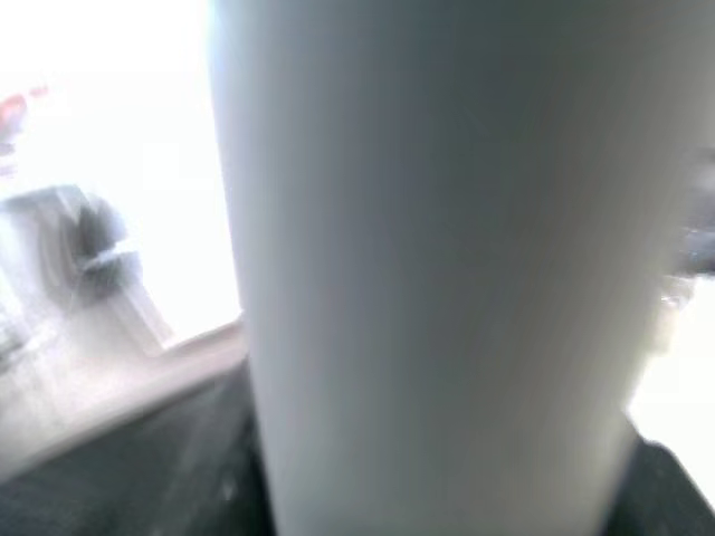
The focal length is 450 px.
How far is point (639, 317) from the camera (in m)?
0.052
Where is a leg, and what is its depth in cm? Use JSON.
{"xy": [446, 268], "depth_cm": 4.6}
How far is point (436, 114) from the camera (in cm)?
4.0
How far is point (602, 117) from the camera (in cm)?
4.0
